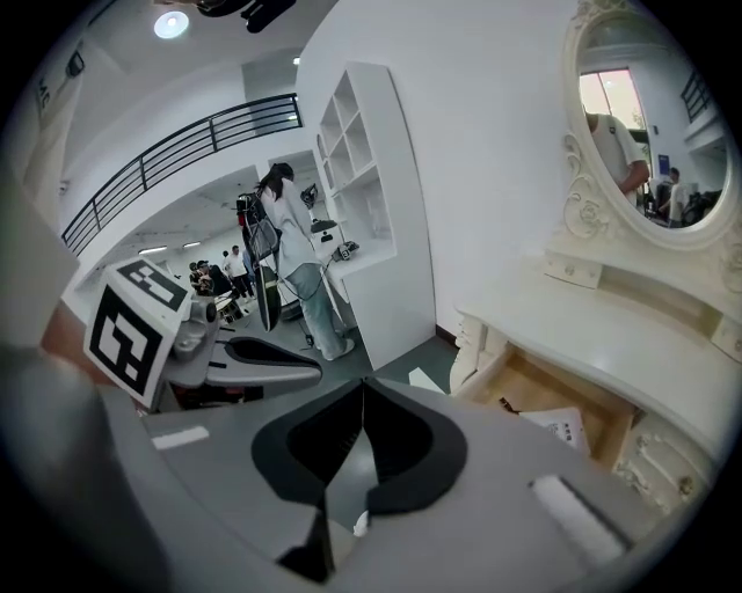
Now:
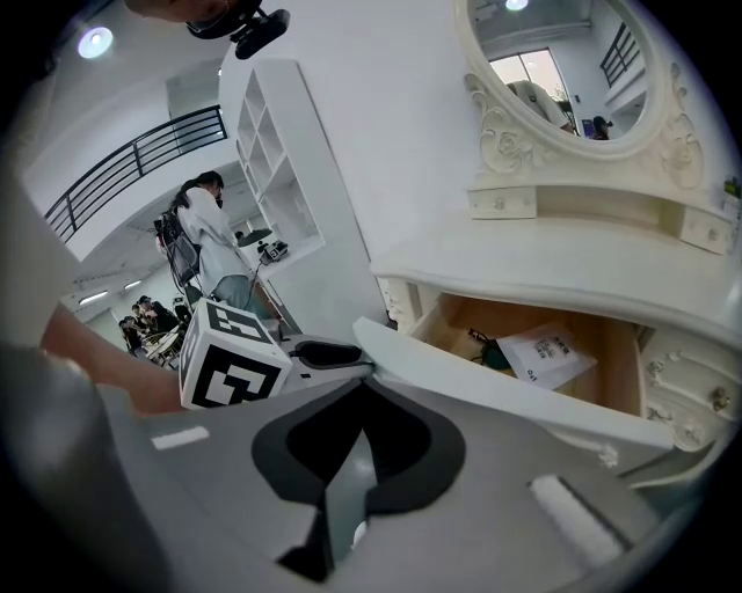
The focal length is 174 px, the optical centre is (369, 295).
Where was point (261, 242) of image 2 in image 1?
[325, 233]
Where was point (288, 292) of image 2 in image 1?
[356, 293]
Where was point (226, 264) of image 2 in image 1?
[303, 252]
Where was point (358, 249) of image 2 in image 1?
[425, 264]
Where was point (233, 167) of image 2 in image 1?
[305, 155]
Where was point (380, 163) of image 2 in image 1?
[465, 192]
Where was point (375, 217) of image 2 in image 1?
[448, 238]
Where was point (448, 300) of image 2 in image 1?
[511, 350]
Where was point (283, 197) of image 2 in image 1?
[357, 196]
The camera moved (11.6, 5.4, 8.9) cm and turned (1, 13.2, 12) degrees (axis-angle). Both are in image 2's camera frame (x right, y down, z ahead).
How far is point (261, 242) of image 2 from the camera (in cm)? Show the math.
In image 1: (325, 233)
Lens distortion: too large to triangulate
Depth by eye ≈ 188.5 cm
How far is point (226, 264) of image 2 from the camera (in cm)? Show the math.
In image 1: (303, 252)
Lens distortion: too large to triangulate
Depth by eye ≈ 77.2 cm
